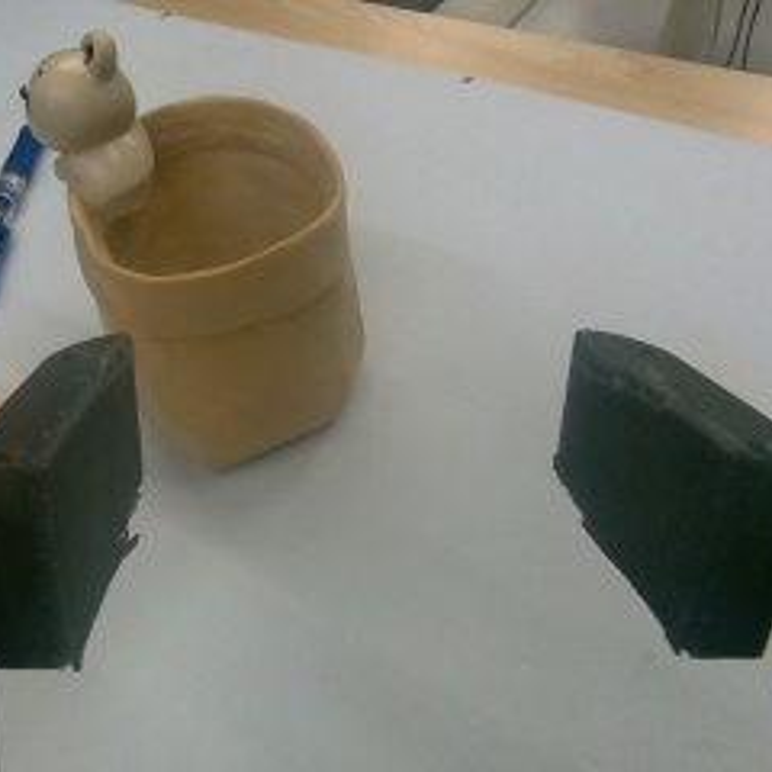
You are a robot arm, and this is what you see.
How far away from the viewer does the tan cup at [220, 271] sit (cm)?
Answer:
Approx. 14.7 centimeters
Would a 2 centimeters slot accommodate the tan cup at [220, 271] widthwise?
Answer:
No
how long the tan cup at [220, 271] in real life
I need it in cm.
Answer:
Approx. 9.8 centimeters
